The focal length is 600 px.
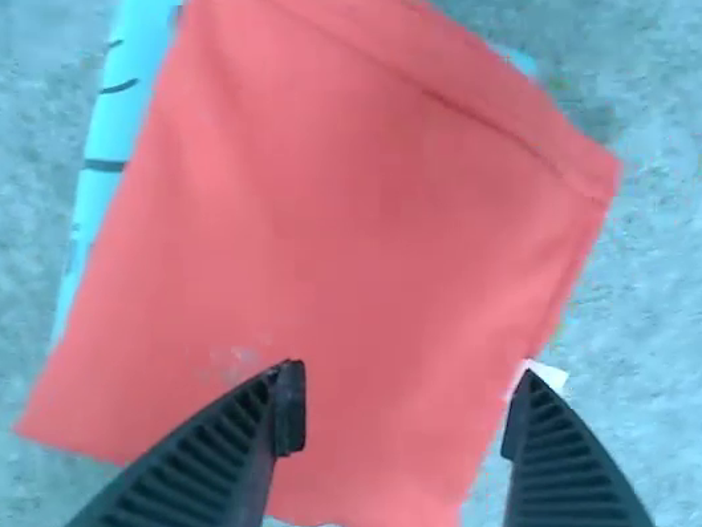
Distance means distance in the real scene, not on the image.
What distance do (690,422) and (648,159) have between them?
4.75 inches

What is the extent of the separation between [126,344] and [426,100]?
12.8 centimetres

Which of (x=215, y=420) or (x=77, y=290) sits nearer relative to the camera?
(x=215, y=420)

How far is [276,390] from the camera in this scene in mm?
122

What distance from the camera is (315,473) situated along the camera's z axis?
0.715 feet

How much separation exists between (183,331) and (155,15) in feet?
0.329

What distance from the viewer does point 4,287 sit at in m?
0.214

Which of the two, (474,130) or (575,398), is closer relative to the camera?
(474,130)

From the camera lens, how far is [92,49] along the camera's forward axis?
205 mm

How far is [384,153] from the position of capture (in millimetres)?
194

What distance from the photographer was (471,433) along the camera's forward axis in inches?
9.02

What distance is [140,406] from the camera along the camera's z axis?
0.661 feet

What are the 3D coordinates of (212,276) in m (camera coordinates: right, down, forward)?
(-0.046, 0.004, 0.197)

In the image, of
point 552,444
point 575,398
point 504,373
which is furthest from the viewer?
point 575,398

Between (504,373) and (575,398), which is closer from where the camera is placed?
(504,373)

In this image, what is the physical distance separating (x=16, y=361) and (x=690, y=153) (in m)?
0.272

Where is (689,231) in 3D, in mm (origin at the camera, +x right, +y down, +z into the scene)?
(140, -13, 250)

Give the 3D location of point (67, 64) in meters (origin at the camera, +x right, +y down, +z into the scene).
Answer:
(-0.096, -0.067, 0.204)

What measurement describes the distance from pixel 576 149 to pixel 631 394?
11.4 centimetres

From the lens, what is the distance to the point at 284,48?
19.1 cm

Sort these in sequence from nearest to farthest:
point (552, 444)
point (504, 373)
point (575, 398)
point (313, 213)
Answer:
point (552, 444)
point (313, 213)
point (504, 373)
point (575, 398)

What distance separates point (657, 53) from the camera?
0.234m
